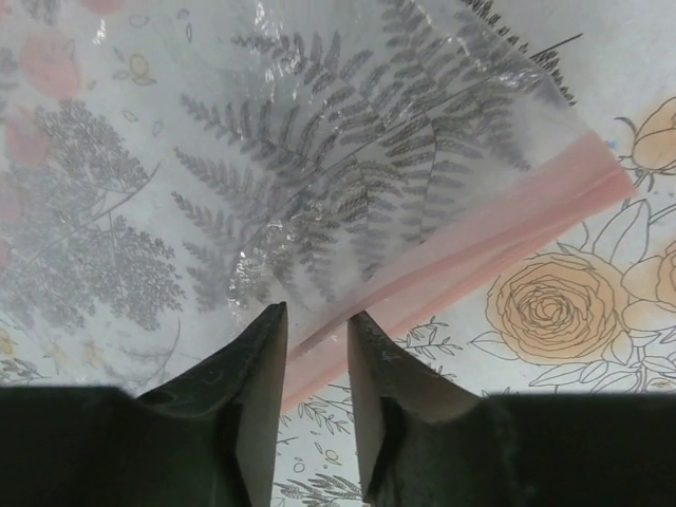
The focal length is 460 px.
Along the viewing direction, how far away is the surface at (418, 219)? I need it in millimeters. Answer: 145 mm.
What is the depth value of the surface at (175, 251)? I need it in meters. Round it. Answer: 0.19 m.
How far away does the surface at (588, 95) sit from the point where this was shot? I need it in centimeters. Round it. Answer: 12 cm.
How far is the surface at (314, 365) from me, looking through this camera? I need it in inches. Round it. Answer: 7 in.
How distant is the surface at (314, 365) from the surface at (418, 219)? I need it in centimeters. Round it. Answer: 8 cm.
